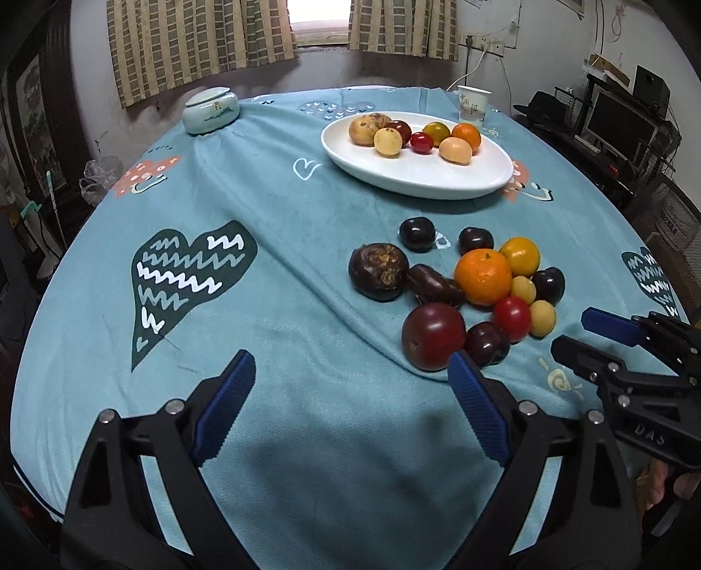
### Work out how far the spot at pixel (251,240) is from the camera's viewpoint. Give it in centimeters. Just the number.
23.6

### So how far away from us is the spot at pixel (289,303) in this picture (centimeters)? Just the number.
19.2

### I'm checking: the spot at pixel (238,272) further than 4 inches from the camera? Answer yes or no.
yes

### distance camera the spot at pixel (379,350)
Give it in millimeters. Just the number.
167

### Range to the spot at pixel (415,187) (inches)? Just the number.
9.3

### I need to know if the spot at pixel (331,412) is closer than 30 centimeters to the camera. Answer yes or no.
yes

